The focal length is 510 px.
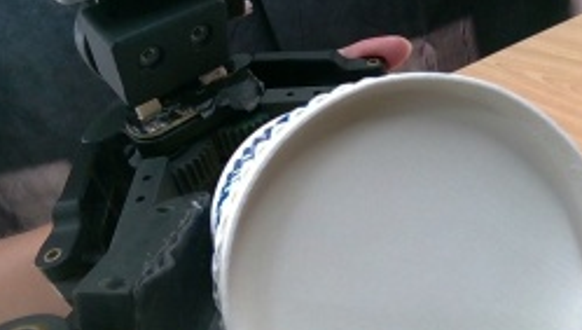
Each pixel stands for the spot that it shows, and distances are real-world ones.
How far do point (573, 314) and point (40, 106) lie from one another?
1157 mm

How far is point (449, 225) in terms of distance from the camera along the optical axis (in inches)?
3.15

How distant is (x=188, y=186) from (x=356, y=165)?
104mm

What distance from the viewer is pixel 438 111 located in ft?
0.260

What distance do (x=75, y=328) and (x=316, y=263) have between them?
1.41 inches

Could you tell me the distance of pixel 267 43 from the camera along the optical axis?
1.267 m

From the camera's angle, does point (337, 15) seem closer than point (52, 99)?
No

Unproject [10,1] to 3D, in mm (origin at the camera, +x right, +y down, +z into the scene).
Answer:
(-517, -302, 1007)

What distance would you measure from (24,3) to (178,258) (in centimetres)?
108.8

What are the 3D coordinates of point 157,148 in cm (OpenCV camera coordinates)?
(-4.4, -0.5, 17.6)

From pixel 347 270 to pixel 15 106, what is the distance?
1150mm

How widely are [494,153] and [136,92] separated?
129 millimetres

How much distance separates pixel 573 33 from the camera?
525 mm

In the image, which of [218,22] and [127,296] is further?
[218,22]

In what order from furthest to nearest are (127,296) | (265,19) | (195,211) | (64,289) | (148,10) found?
(265,19) > (148,10) > (64,289) > (195,211) > (127,296)

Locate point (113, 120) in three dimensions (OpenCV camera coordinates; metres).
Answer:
(-0.063, -0.016, 0.190)

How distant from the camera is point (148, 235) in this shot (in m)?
0.086

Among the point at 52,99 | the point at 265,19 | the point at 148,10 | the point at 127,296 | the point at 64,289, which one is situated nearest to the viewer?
the point at 127,296

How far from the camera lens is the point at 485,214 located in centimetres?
8.0

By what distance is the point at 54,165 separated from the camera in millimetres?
1130

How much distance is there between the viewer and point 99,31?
0.162 m

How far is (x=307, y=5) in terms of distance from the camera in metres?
1.253
